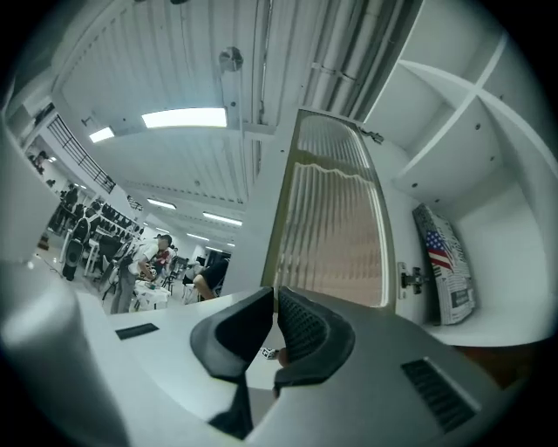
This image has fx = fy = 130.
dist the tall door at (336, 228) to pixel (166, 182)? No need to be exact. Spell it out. four hundred six centimetres
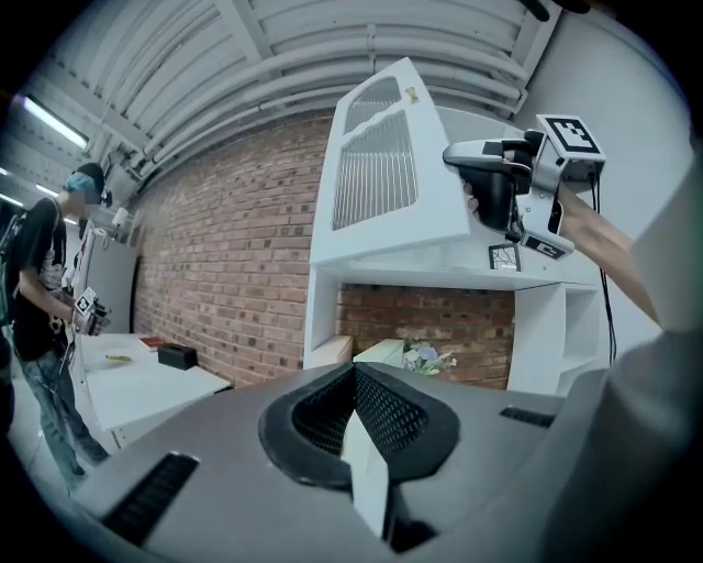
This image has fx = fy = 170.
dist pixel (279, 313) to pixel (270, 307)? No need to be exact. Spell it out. five centimetres
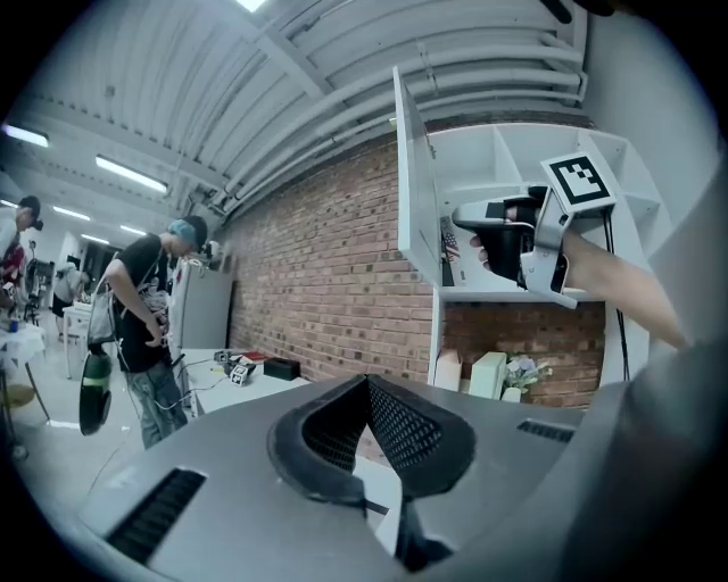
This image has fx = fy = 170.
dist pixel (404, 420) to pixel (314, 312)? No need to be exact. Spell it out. one hundred five centimetres
